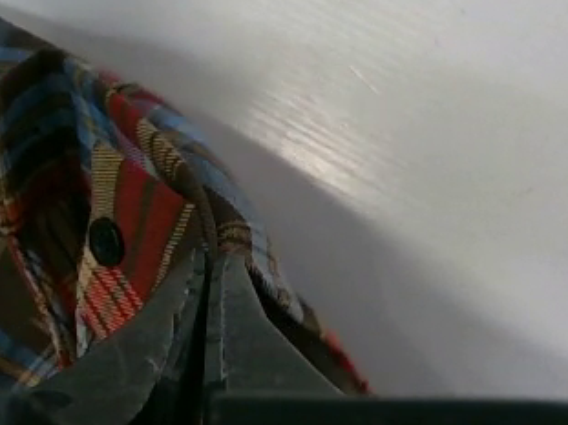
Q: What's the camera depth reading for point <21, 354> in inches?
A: 11.4
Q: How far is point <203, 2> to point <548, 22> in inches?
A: 5.4
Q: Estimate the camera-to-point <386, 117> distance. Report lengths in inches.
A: 11.0
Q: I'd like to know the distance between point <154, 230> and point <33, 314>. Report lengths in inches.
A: 5.3
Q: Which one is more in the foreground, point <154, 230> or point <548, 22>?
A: point <154, 230>
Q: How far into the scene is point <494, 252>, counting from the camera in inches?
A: 10.6
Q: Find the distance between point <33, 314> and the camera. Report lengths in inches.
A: 11.3
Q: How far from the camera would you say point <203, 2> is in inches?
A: 11.7
